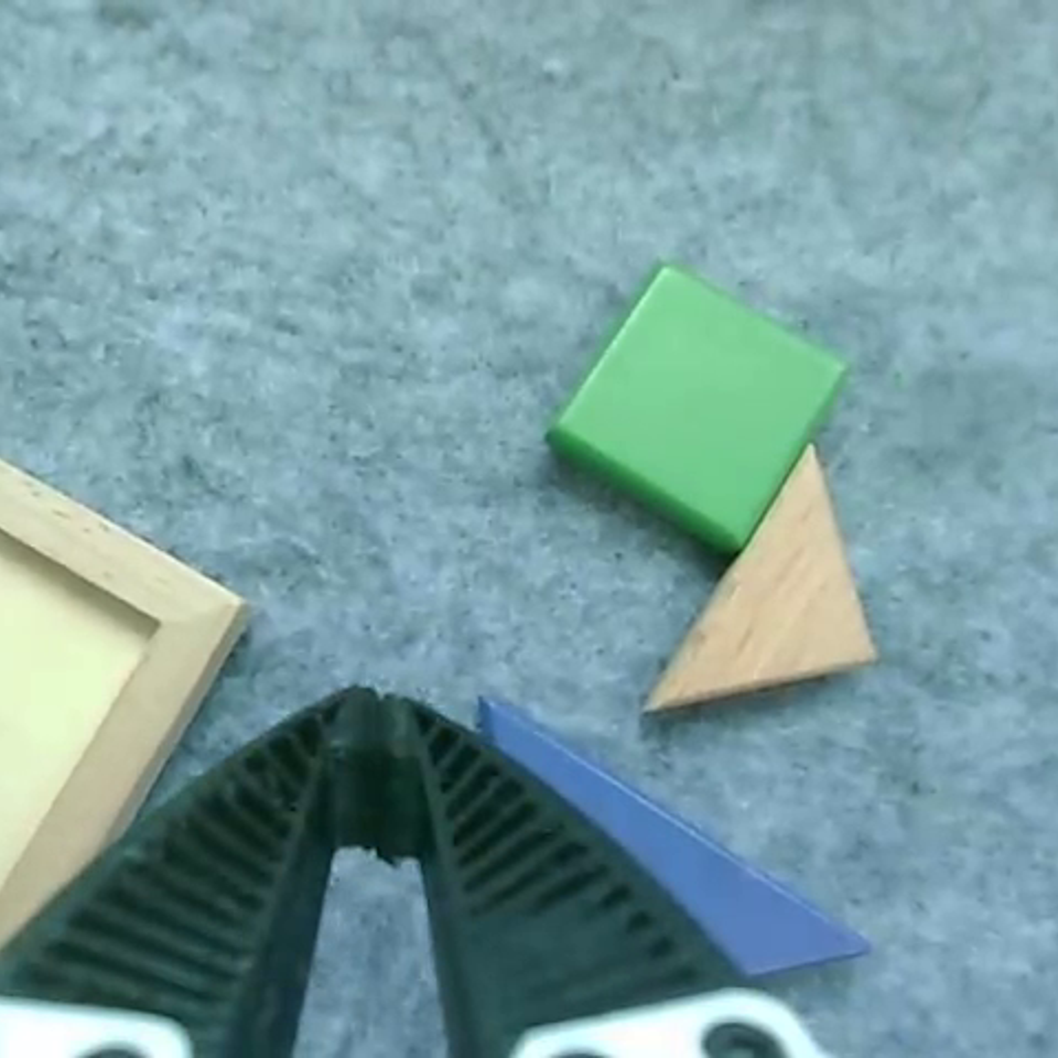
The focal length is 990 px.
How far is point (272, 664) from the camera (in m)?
0.162
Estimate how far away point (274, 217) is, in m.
0.177
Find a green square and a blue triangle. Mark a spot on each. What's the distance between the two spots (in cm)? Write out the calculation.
Green square: pixel (699, 402), depth ≈ 15.7 cm
Blue triangle: pixel (662, 847), depth ≈ 14.5 cm
Difference in the image plane ≈ 6.7 cm
Depth difference = 15.7 - 14.5 = 1.2 cm
Distance = sqrt(difference in the image plane^2 + depth difference^2) = sqrt(6.7^2 + 1.2^2) = 6.8 cm
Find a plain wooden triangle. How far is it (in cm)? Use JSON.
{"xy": [776, 602], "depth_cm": 15.1}
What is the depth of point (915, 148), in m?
0.174
